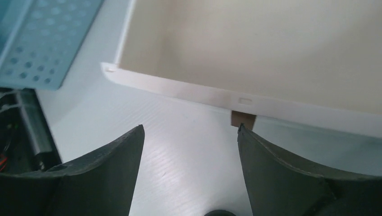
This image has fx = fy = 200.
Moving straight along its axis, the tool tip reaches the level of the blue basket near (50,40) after 14.4 cm.
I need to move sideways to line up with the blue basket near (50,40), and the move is 18.4 cm to the left.
